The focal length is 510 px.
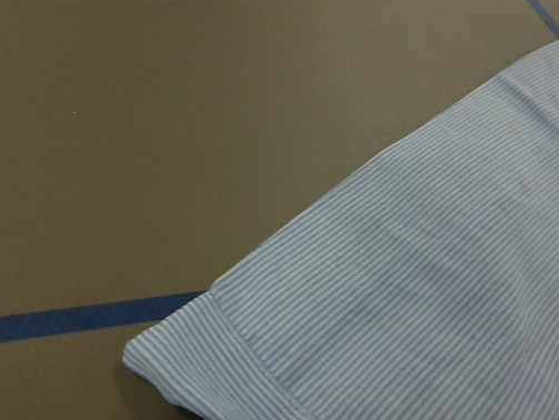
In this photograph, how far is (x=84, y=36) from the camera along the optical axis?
0.911 ft

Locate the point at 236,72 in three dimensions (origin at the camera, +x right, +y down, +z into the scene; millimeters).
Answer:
(-24, -76, 287)

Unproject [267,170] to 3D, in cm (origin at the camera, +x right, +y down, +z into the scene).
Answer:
(-0.6, -1.9, 25.1)

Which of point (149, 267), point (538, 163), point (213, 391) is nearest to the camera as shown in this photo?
point (213, 391)

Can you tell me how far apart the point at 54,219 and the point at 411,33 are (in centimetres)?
25.5

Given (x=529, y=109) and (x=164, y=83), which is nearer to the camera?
(x=164, y=83)

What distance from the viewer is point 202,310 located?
197mm

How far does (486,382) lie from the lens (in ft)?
0.68

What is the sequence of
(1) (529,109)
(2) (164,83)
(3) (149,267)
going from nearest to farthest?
1. (3) (149,267)
2. (2) (164,83)
3. (1) (529,109)

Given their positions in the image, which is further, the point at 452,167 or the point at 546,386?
the point at 452,167

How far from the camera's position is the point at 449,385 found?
20.2 cm

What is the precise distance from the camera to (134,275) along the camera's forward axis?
0.20 m

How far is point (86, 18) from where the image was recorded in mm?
286

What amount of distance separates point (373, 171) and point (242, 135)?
6.9 cm

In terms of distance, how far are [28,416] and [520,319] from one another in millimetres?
199

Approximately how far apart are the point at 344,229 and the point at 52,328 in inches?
5.05

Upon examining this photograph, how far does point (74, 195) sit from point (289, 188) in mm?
96

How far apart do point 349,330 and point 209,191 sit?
88 mm

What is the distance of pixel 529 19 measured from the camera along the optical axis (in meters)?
0.39

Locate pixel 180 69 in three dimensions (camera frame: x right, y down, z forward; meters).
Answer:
(-0.053, -0.076, 0.279)

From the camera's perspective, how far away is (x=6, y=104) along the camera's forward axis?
240 mm

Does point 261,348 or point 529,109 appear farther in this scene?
point 529,109

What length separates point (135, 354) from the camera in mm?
181
